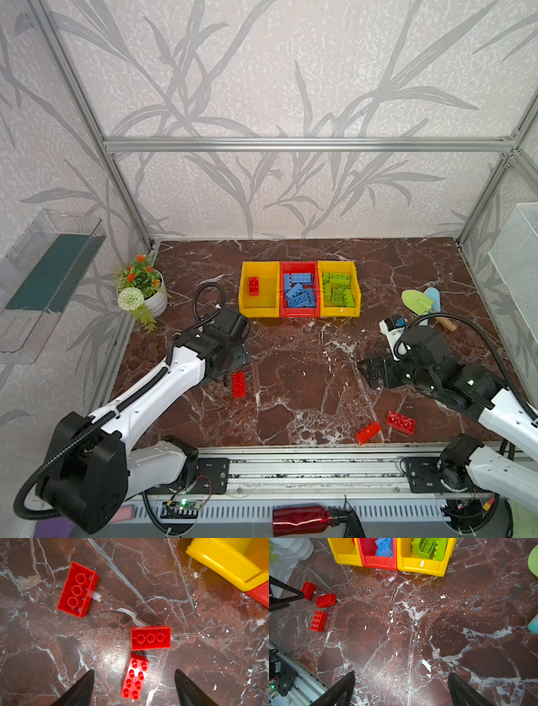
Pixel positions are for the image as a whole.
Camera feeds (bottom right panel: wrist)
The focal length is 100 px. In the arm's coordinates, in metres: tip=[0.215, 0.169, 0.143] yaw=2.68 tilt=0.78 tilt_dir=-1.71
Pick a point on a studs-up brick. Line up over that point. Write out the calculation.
Studs-up brick: pixel (318, 621)
Spot straight below the gripper: (416, 661)
Error right in the image ≈ -0.309 m
Error up in the image ≈ 0.110 m
Image right, in the arm's axes = (cos(yaw), sin(yaw)) = (cos(2.68), sin(2.68)) = (-0.895, 0.445)
Image up, in the arm's axes = (-sin(yaw), cos(yaw)) = (-0.445, -0.895)
Move = error right * image right + error up * image up = -0.309 * (-0.895, 0.445) + 0.110 * (-0.445, -0.895) = (0.228, -0.236) m
Target = tip + move = (0.215, 0.169) + (0.228, -0.236) = (0.443, -0.067) m
Distance to move = sqrt(0.228^2 + (-0.236)^2) = 0.328 m
Already lined up (within 0.02 m)? 0.328 >= 0.02, so no
